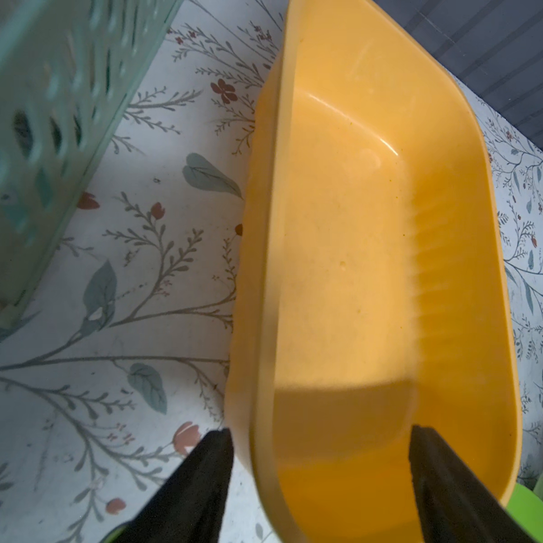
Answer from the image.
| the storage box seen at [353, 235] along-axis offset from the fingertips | 5 inches. |
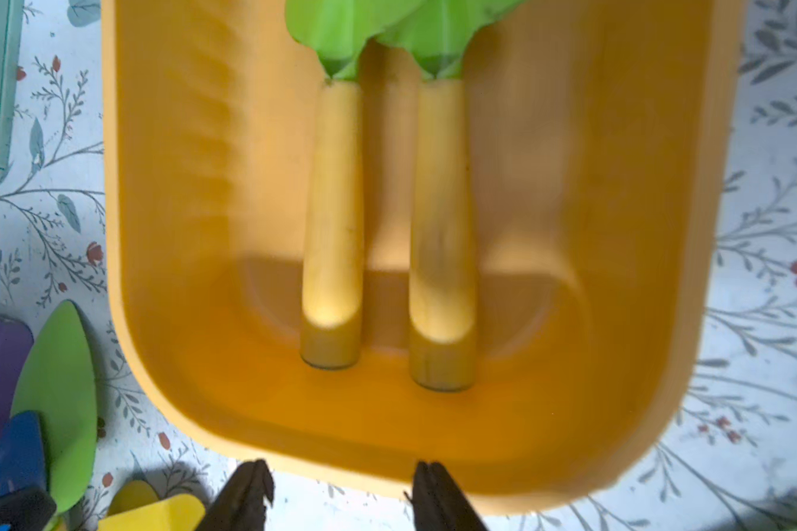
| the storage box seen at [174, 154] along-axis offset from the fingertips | 4 inches. |
